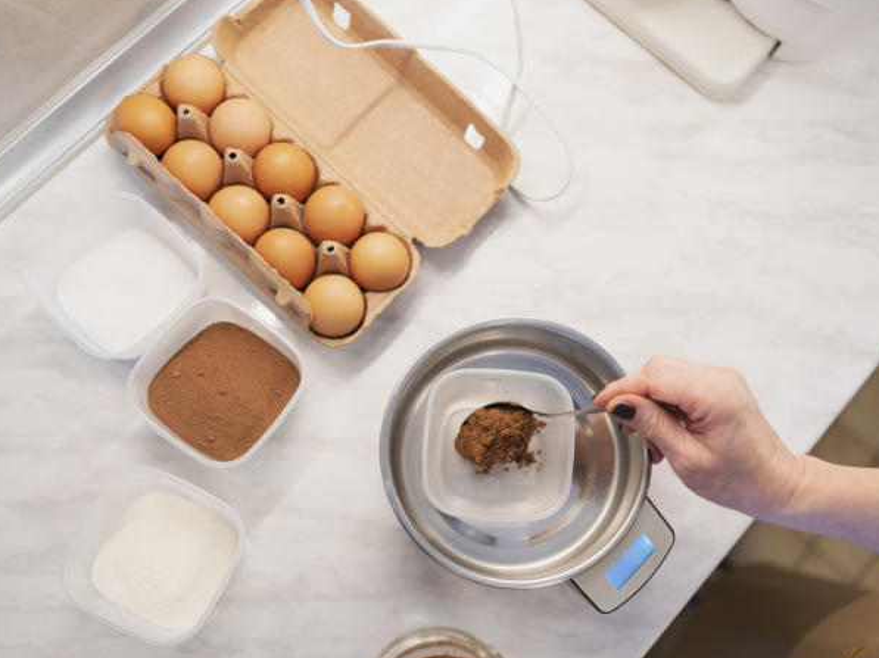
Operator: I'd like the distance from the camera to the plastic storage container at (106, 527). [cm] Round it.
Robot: 72 cm
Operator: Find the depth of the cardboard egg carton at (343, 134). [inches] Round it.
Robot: 32 in
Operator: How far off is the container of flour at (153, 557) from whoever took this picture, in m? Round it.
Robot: 0.72 m
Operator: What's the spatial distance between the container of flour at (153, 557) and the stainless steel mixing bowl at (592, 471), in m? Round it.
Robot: 0.31 m
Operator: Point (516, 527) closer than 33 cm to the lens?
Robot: no
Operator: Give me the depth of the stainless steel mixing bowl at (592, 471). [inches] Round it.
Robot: 31 in
